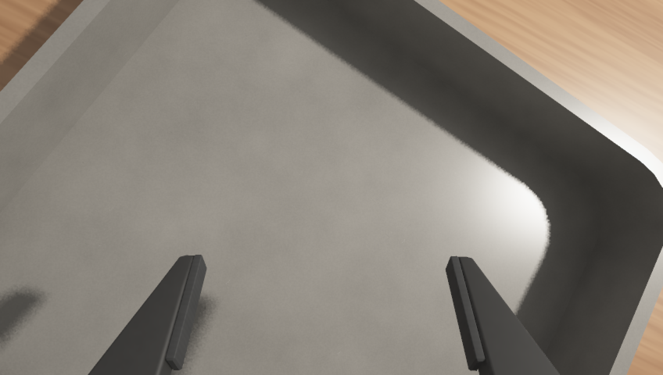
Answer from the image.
Question: Which of these is closer to the viewer: point [338, 281] or point [530, 19]?
Answer: Point [338, 281] and point [530, 19] differ in depth, and the closer of them is point [338, 281].

Question: What depth would a depth sensor at the camera report for the tray near [313, 191]?
Answer: The picture puts the tray near [313, 191] at a depth of 19.5 centimeters.

Question: Compared with point [645, 108], is point [1, 323] closer to the camera? (yes/no)
Answer: Yes

Question: Camera distance of point [386, 323]?
Answer: The picture puts point [386, 323] at a depth of 19.2 centimeters.

Question: What distance separates point [397, 355] from the camera?
Answer: From the lens, point [397, 355] is about 19.1 centimeters away.

Question: Tell me the distance from the camera to point [88, 58].
Answer: Along the camera's viewing axis, point [88, 58] is 16.3 centimeters out.

